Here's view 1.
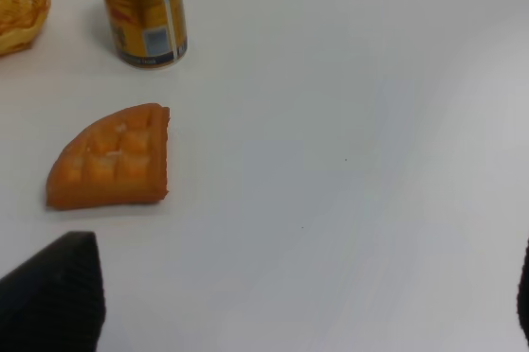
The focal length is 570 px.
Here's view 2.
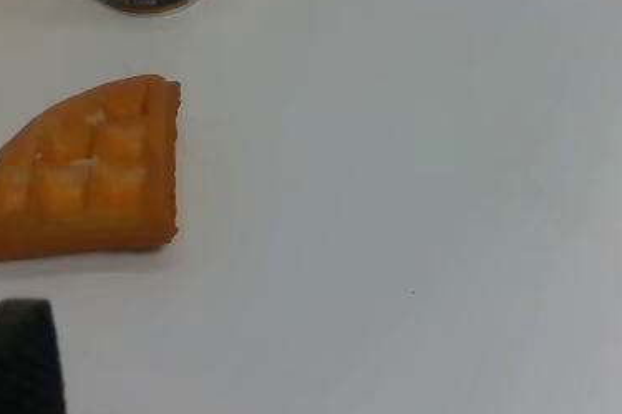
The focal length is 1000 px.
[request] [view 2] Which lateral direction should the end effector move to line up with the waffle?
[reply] left
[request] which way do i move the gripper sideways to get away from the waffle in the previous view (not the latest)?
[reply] right
